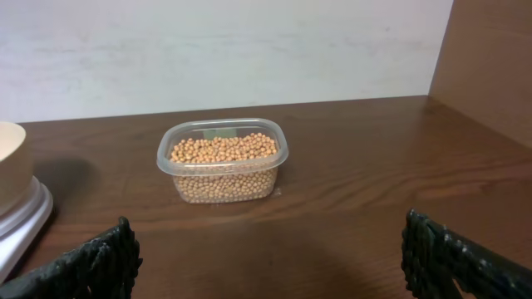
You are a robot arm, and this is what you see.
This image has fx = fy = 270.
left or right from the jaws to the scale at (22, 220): left
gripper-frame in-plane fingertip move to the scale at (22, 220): 26.0 cm left, then 12.0 cm down
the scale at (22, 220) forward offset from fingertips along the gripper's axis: 15.6 cm
